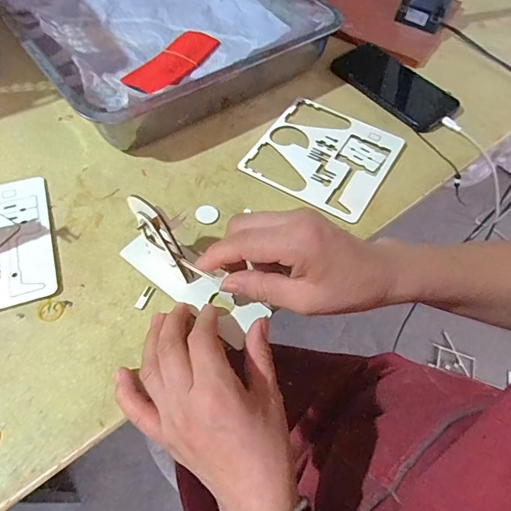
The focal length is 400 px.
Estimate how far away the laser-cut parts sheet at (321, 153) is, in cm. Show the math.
Edge pixels: (266, 131), (380, 185)
Physical span ≈ 14.3 cm
Apparent span = sqrt((380 - 266)^2 + (185 - 131)^2) = 126 px
Depth = focal length * physical span / apparent span = 400 * 14.3 / 126 = 45.4 cm
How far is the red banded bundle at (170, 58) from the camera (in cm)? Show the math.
Edge pixels: (137, 91), (212, 36)
Physical span ≈ 12.0 cm
Apparent span = sqrt((212 - 137)^2 + (91 - 36)^2) = 93 px
Depth = focal length * physical span / apparent span = 400 * 12.0 / 93 = 51.6 cm
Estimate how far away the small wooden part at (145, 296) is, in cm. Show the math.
Edge pixels: (151, 286), (137, 309)
Physical span ≈ 2.4 cm
Apparent span = sqrt((151 - 137)^2 + (309 - 286)^2) = 27 px
Depth = focal length * physical span / apparent span = 400 * 2.4 / 27 = 35.6 cm
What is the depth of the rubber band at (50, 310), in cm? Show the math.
Edge pixels: (37, 309), (65, 309)
Physical span ≈ 2.4 cm
Apparent span = 65 - 37 = 28 px
Depth = focal length * physical span / apparent span = 400 * 2.4 / 28 = 34.3 cm
